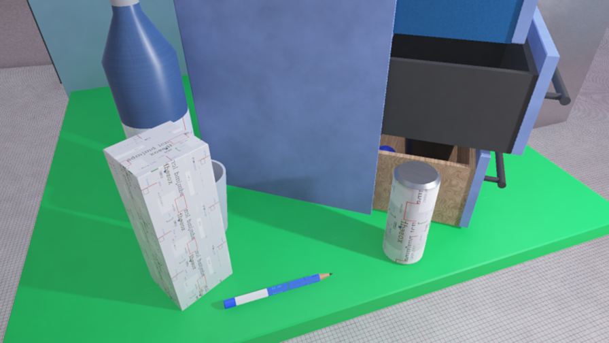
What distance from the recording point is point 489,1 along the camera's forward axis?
397 mm

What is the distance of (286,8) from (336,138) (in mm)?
175

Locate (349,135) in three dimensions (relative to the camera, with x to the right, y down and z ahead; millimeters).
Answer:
(59, -47, 529)

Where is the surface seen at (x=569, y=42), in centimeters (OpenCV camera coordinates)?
(112.5, -54.6, 169.7)

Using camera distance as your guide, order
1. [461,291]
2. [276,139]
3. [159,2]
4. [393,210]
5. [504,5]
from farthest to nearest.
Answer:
[461,291]
[159,2]
[276,139]
[393,210]
[504,5]

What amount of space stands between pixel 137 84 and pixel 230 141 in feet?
0.549

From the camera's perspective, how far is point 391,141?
29.16 inches

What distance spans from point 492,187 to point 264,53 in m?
0.419

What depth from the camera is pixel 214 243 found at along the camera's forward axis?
0.465m

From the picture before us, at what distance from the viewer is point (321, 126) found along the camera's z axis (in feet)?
1.754

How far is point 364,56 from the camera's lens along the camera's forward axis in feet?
1.508

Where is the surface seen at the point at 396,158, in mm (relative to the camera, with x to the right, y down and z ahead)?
(124, -17, 538)

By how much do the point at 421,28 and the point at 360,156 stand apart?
18.1 cm

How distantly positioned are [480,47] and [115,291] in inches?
24.55

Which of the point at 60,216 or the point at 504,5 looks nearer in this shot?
the point at 504,5

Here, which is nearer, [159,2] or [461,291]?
[159,2]

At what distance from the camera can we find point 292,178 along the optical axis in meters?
0.605

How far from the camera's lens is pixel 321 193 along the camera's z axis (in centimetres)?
60.5

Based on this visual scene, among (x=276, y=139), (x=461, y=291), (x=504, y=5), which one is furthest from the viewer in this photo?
(x=461, y=291)

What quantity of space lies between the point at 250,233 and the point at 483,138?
0.332 m

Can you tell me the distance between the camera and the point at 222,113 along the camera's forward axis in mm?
575

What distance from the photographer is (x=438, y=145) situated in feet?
1.956
